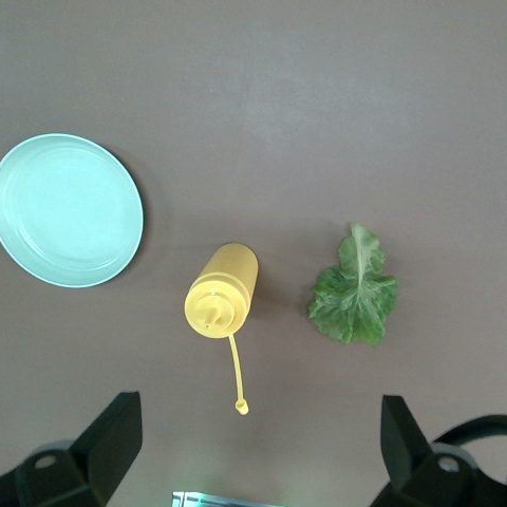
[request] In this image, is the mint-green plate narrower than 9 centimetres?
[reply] No.
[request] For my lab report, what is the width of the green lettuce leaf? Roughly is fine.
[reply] 11 centimetres.
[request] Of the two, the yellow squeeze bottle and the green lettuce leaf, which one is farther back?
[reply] The green lettuce leaf.
